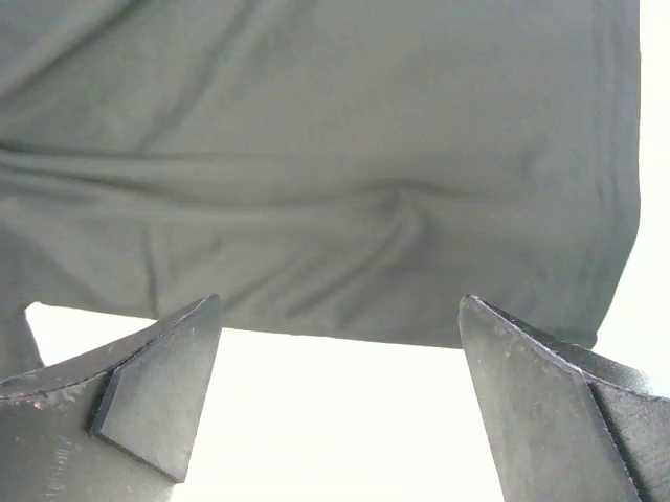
By my estimate, the spot at (104, 217) is 27.1 centimetres from the camera.
Between the spot at (267, 114) and the spot at (590, 458), the one closer to the camera is the spot at (590, 458).
Measured point to point, the spot at (645, 297) and the spot at (590, 458) are 17.5 centimetres apart.
The spot at (645, 297) is at a depth of 20.7 centimetres.
